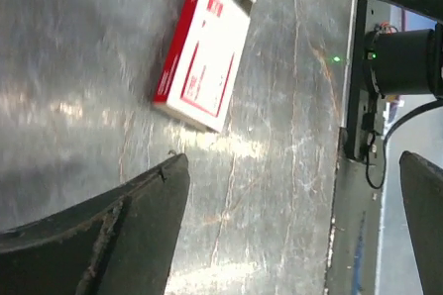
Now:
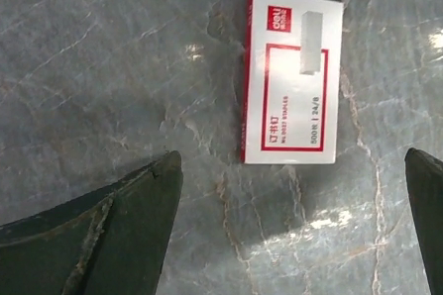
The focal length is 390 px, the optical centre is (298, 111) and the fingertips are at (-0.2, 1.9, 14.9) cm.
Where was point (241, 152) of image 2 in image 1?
[156, 97]
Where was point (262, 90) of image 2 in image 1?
[192, 52]
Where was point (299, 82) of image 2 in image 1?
[215, 60]
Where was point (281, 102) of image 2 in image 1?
[202, 68]
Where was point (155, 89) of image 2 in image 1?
[102, 10]
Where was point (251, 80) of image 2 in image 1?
[187, 41]
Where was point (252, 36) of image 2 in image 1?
[196, 9]
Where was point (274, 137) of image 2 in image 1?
[190, 92]
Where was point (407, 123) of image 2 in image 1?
[258, 126]
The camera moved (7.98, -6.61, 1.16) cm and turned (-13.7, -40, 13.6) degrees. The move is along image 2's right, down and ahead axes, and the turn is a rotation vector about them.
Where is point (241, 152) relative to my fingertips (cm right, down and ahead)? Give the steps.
In image 1: (156, 97)
Lens distortion: small
With the camera's turn undone = (156, 97) rotated by (13.7, 40, -13.6) degrees = (427, -1)
Parallax in x = 427 - 241 = 186 px
Pixels from centre = 427 - 298 = 129 px
Depth = (focal length * move right - pixels from centre * move ahead) / parallax = (390 * 7.98 - 129 * 1.16) / 186 = (3112.2 - 149.64) / 186 = 2962.56 / 186 = 15.9 cm
Right of the camera = (x - centre x) * depth / focal length = (241 - 298) * 15.9 / 390 = -2.3 cm
Down from the camera = (y - centre y) * depth / focal length = (152 - 111) * 15.9 / 390 = 1.7 cm
Offset = (right, down, depth) - fingertips = (-2.3, 1.7, 15.9) - (-0.2, 1.9, 14.9) = (-2.1, -0.2, 1.0) cm
Between the fingers? maybe
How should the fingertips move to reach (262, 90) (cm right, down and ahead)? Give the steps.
In image 1: (192, 52)
Lens distortion: small
With the camera's turn undone = (192, 52) rotated by (13.7, 40, -13.6) degrees = (453, -63)
Parallax in x = 453 - 262 = 191 px
Pixels from centre = 453 - 298 = 155 px
Depth = (focal length * move right - pixels from centre * move ahead) / parallax = (390 * 7.98 - 155 * 1.16) / 191 = (3112.2 - 179.8) / 191 = 2932.4 / 191 = 15.4 cm
Right of the camera = (x - centre x) * depth / focal length = (262 - 298) * 15.4 / 390 = -1.4 cm
Down from the camera = (y - centre y) * depth / focal length = (90 - 111) * 15.4 / 390 = -0.8 cm
Offset = (right, down, depth) - fingertips = (-1.4, -0.8, 15.4) - (-0.2, 1.9, 14.9) = (-1.2, -2.7, 0.5) cm
Between the fingers? no
